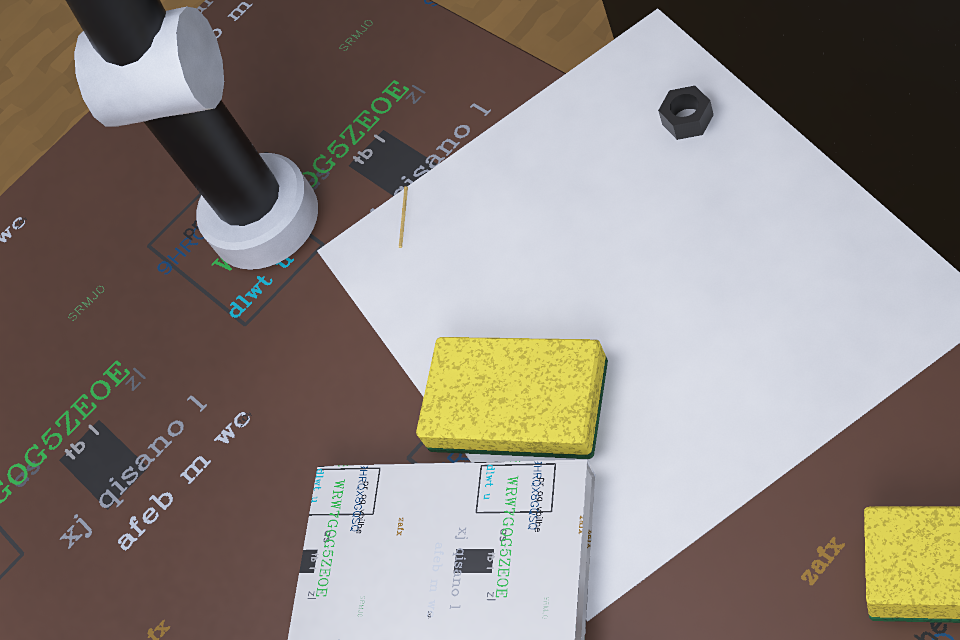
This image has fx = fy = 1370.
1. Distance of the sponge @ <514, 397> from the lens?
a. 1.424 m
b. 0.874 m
b
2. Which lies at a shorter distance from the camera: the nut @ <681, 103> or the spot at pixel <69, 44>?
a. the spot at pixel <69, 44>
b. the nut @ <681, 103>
b
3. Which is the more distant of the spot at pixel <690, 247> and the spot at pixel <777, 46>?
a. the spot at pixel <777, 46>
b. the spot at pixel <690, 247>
a
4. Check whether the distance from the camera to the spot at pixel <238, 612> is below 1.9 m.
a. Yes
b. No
a
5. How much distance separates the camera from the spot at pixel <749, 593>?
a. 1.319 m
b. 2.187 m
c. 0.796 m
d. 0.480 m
c
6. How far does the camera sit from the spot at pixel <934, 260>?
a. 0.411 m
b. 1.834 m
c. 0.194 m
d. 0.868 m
d
